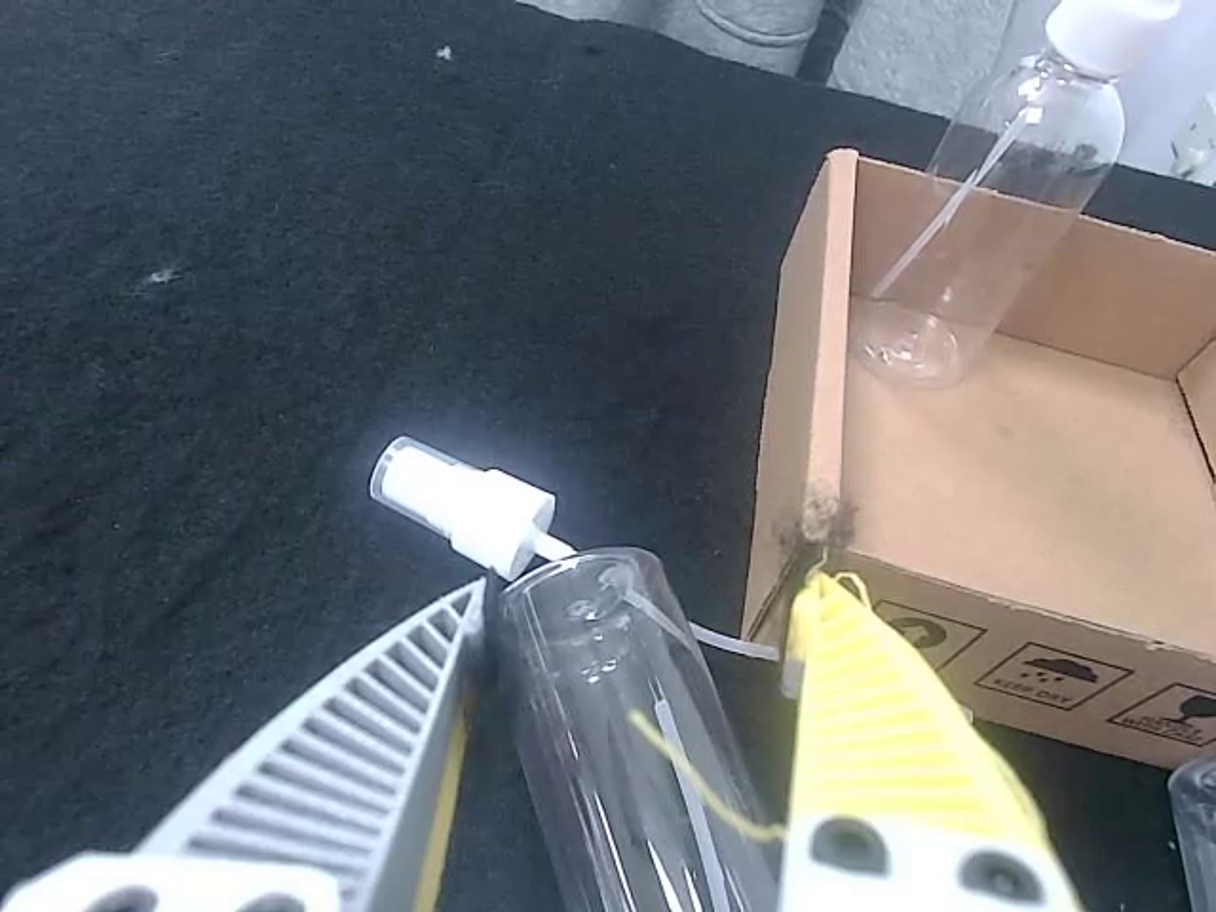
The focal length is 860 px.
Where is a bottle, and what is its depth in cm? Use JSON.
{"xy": [1036, 132], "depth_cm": 22.9}
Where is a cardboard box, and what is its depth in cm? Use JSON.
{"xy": [1028, 502], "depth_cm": 26.4}
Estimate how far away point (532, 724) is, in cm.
16.9
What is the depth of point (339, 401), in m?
0.253
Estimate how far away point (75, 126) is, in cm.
31.2
